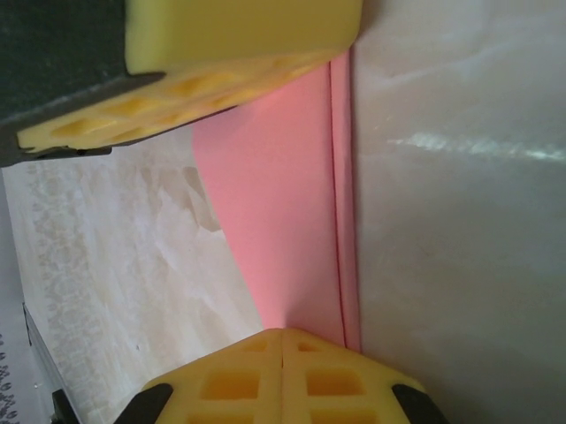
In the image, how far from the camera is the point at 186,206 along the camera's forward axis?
0.12 meters

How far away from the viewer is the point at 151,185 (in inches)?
5.56

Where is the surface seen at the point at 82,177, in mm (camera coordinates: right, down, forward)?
(-121, -23, 207)

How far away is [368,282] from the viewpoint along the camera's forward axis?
0.07 metres

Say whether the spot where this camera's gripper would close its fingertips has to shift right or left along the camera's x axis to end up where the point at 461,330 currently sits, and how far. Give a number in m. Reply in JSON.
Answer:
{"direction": "right", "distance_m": 0.031}

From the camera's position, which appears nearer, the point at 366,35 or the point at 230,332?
the point at 366,35

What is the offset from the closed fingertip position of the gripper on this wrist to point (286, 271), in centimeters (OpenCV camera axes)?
(0.0, -2.1, -0.3)

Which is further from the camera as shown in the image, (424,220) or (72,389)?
(72,389)

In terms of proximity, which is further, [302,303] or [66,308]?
[66,308]

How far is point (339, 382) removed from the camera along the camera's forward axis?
0.07m

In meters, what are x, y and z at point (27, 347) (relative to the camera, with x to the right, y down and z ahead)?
(-0.409, 0.211, 0.550)

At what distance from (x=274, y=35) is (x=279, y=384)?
0.193 ft

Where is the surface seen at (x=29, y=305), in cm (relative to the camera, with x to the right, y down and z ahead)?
(-35.3, 12.5, 47.8)

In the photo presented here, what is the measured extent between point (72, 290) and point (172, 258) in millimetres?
186

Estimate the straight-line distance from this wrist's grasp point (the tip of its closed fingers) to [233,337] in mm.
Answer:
30

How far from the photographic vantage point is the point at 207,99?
0.07m

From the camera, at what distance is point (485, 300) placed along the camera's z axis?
0.191ft

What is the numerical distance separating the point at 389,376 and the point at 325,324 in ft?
0.07

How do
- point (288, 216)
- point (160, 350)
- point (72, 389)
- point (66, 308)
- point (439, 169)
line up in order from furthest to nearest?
point (72, 389), point (66, 308), point (160, 350), point (288, 216), point (439, 169)

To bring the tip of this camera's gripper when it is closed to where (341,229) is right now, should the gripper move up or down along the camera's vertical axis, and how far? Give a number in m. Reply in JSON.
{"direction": "up", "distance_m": 0.032}

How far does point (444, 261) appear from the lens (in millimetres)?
62

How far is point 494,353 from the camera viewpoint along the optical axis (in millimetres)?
58

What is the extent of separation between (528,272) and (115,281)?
196mm

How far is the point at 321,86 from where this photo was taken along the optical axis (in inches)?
2.85

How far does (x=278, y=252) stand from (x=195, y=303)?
0.06 meters

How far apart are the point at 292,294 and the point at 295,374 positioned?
0.082 feet

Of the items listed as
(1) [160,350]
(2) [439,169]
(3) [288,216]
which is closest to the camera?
(2) [439,169]
